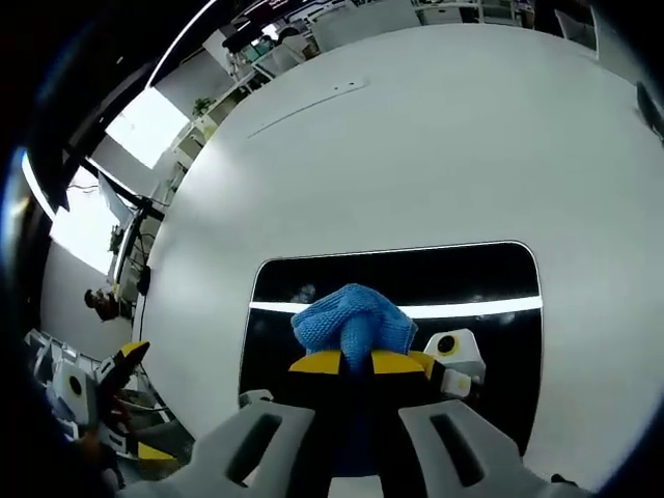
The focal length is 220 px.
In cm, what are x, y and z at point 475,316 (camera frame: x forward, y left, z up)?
(11.0, -7.9, -3.9)

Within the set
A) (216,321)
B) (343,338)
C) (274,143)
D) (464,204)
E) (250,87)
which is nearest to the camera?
(343,338)

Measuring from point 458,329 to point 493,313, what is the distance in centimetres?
2.4

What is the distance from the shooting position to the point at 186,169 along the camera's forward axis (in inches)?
137.54

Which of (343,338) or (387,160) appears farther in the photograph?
(387,160)

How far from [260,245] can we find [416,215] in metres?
0.166

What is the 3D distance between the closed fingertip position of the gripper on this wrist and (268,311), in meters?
0.096

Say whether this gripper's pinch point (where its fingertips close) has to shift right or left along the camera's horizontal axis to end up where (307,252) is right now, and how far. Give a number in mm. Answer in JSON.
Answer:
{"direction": "left", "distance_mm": 44}

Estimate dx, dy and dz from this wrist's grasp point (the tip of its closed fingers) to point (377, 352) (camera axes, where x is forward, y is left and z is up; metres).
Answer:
(-0.030, -0.005, 0.006)

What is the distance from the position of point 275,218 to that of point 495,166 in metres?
0.233

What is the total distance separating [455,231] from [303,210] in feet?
0.492

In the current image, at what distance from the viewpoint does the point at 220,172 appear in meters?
0.414

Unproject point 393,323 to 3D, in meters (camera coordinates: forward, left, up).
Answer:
(0.108, -0.026, -0.037)

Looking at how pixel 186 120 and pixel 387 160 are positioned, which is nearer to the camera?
pixel 387 160

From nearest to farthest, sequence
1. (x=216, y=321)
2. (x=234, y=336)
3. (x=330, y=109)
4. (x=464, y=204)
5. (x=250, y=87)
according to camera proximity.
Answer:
(x=464, y=204) < (x=234, y=336) < (x=216, y=321) < (x=330, y=109) < (x=250, y=87)

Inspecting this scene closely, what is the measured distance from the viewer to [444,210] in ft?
0.504

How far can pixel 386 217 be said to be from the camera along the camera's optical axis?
17.4cm

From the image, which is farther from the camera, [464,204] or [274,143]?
[274,143]

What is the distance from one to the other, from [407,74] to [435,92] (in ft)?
0.353

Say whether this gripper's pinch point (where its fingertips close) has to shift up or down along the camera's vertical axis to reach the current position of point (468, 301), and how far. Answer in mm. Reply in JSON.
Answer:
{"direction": "up", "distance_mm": 25}

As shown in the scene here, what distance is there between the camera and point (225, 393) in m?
0.172

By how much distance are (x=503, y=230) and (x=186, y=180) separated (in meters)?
0.883

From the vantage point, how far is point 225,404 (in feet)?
0.545

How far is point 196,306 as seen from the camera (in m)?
0.250

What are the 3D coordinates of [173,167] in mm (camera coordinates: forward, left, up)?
(3214, 3495, 1725)

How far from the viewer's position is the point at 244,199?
0.972ft

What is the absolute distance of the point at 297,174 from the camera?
25.8cm
